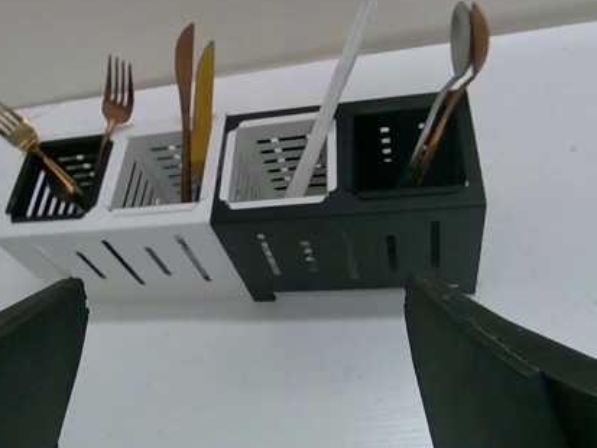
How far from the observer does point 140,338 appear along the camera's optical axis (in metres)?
0.512

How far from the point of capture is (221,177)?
1.395 feet

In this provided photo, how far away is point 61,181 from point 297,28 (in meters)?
0.314

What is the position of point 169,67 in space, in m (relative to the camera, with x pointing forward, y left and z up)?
(0.684, 0.157, 0.191)

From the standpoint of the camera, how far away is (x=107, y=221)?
0.425 meters

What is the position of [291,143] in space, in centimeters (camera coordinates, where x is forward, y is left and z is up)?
(46.3, 0.6, 6.5)

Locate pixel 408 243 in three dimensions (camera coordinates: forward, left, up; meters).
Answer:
(0.412, -0.078, -0.014)

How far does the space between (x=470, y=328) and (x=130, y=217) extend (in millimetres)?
356

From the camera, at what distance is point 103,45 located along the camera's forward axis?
0.654 metres

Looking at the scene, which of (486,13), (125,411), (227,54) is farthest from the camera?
(227,54)

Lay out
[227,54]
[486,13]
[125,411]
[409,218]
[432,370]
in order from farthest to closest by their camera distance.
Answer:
[227,54], [486,13], [125,411], [409,218], [432,370]

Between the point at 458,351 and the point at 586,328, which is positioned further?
the point at 586,328

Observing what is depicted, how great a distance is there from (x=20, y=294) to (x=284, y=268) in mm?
296

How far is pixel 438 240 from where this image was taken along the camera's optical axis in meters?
0.408

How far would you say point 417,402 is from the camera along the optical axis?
438 millimetres

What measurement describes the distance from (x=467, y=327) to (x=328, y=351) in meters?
0.377

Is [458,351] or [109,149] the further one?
[109,149]

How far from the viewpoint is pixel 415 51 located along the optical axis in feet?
2.117

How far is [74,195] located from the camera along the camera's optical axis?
50.0 cm

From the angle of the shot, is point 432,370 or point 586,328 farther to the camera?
point 586,328

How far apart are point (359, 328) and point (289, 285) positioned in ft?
0.221

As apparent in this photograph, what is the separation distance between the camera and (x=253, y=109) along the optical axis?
2.126ft

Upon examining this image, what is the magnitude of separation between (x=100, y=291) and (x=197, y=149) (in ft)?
0.544
